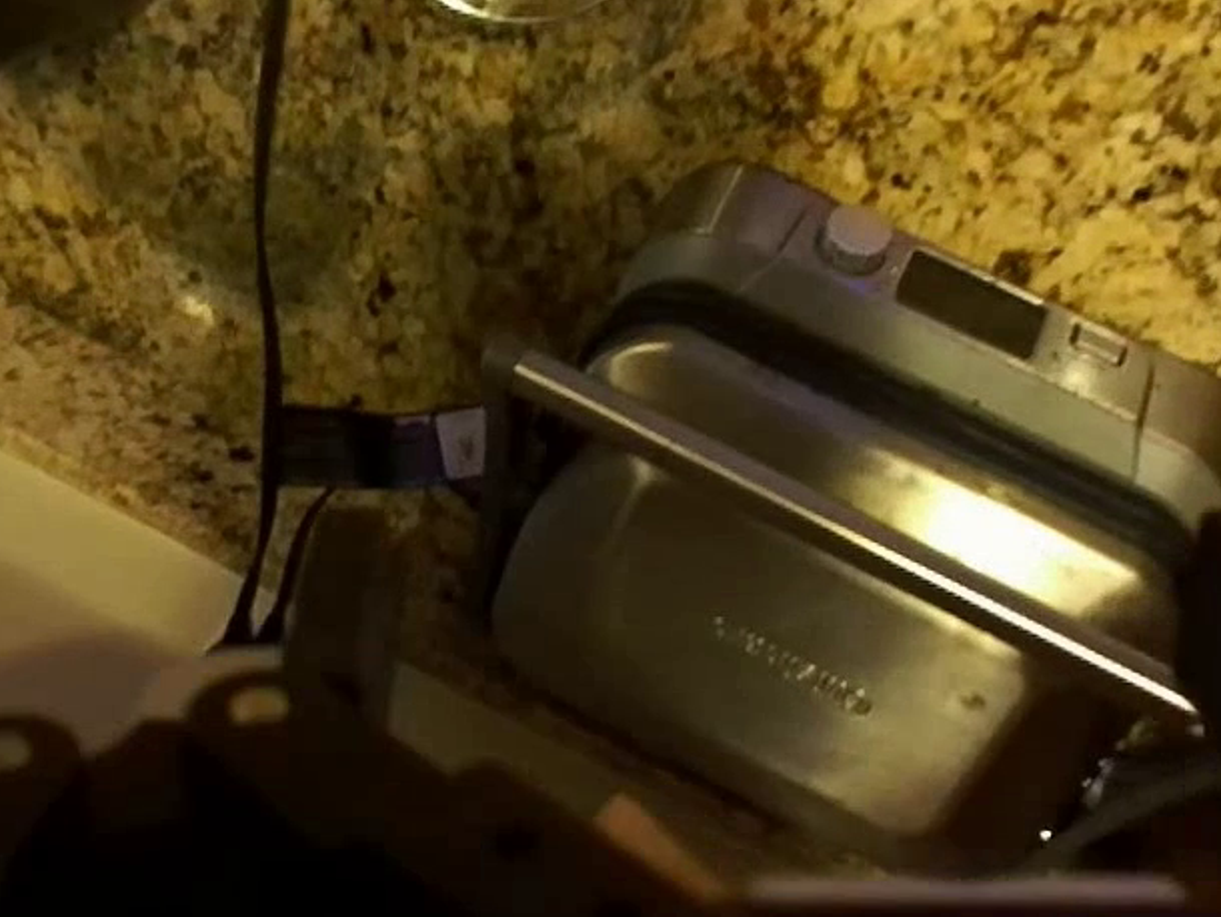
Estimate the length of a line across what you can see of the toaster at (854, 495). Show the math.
Real size ≈ 27.7 cm
Endpoints: (718, 785), (964, 264)
Size in the image = √((964 − 718)² + (785 − 264)²) = 576 px
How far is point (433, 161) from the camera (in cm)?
78.7
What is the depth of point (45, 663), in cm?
79.9
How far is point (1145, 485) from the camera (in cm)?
62.8
